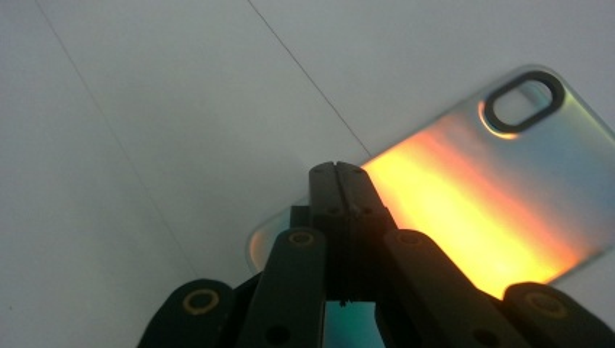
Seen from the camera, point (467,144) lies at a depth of 0.135 meters.
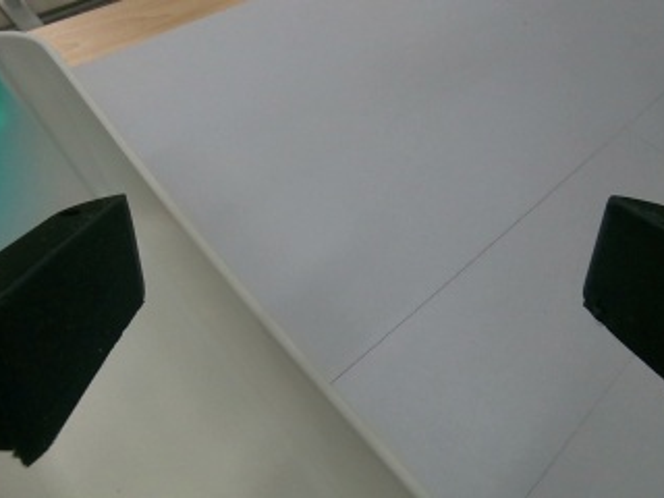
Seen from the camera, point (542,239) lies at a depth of 0.272 meters.
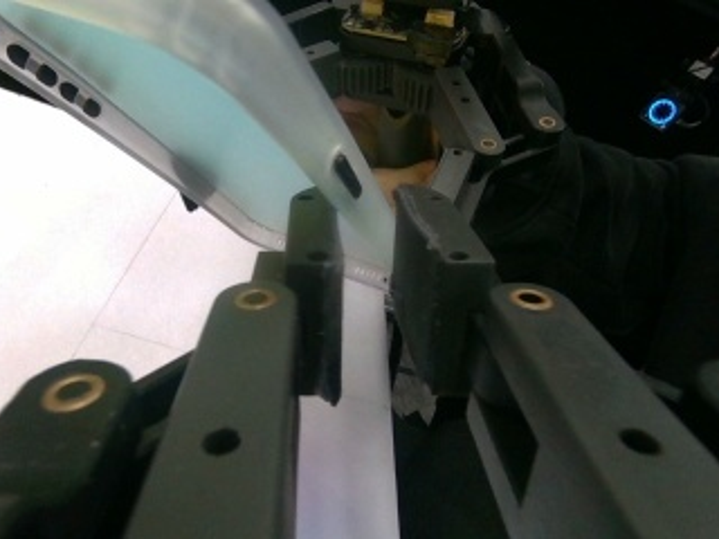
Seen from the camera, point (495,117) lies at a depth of 0.175 meters.
